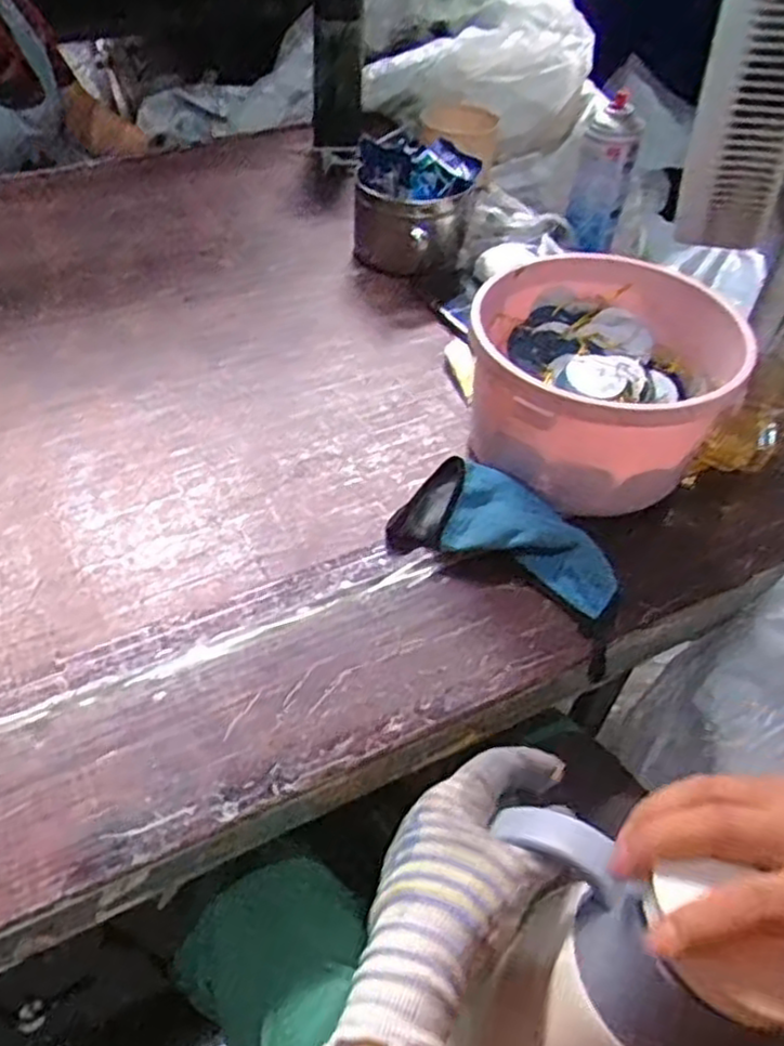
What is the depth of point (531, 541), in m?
0.63
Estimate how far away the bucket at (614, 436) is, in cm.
71.3
